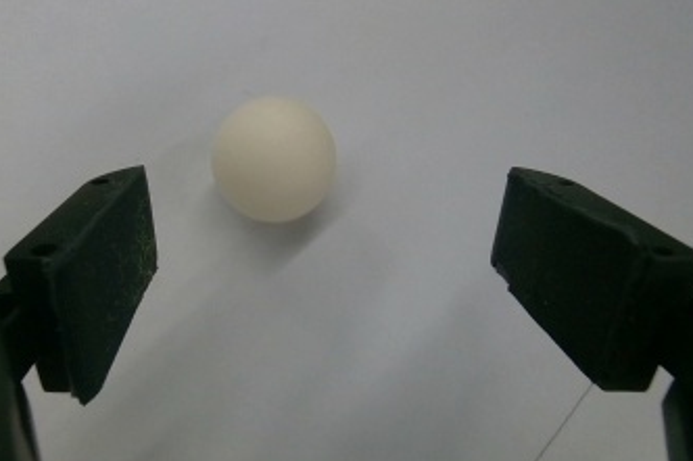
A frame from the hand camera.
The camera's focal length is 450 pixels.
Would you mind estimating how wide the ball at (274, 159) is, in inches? 1.5
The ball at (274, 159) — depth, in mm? 131
